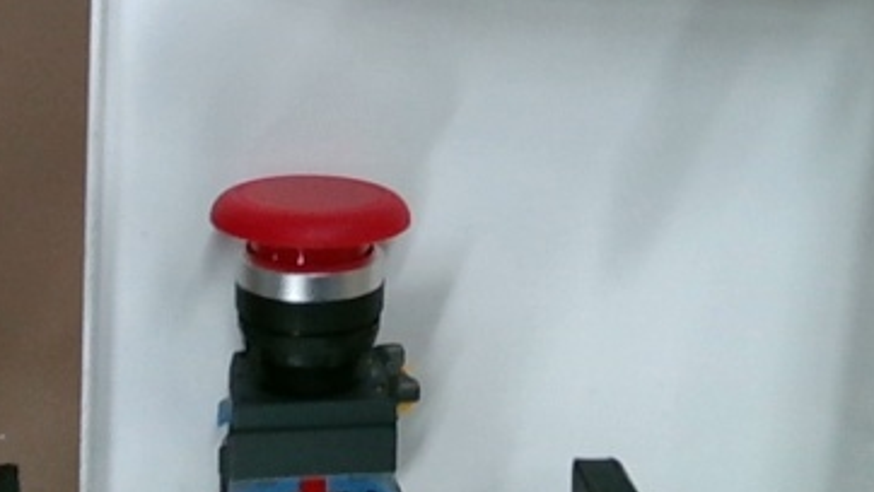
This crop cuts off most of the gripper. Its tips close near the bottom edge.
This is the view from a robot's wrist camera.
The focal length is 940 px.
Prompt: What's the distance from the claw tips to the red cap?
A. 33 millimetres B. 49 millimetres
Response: B.

